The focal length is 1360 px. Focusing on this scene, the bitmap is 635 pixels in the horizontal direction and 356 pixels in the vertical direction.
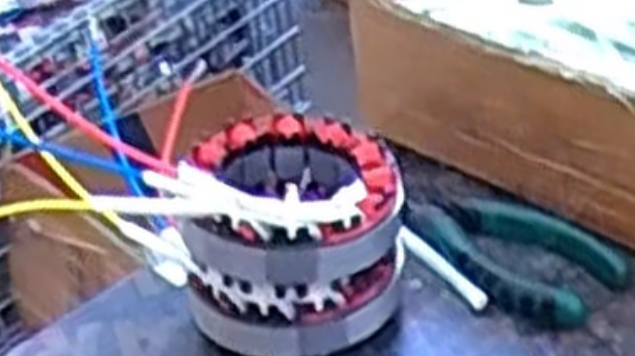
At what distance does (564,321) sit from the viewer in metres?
0.547

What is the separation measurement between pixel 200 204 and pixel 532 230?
0.160 m

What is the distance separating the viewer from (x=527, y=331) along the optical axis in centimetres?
54.9

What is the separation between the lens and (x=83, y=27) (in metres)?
1.327

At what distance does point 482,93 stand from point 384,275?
11.0 cm

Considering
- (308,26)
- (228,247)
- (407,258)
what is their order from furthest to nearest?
(308,26) > (407,258) > (228,247)

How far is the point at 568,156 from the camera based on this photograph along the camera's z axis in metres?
0.578

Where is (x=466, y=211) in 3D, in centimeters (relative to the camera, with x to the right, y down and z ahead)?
(6.6, 1.5, 60.0)

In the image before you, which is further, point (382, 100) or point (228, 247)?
point (382, 100)

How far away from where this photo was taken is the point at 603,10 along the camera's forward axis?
0.590 metres

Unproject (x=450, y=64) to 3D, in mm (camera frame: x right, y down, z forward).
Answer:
(59, -50, 604)

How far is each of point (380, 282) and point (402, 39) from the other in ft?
0.444

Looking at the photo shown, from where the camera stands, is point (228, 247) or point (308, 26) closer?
point (228, 247)

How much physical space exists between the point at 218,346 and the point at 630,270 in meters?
0.174

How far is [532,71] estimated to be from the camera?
557mm

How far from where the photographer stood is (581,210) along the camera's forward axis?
0.586 metres

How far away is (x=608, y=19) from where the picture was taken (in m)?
0.586

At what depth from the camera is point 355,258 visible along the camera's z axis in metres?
0.515

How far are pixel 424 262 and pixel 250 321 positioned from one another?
8.3 centimetres

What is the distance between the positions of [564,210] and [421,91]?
0.310 ft

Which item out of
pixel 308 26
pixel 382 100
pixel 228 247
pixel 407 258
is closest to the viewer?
pixel 228 247

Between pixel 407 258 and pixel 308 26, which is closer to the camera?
pixel 407 258

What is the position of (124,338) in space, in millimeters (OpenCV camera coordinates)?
(-78, 65, 571)
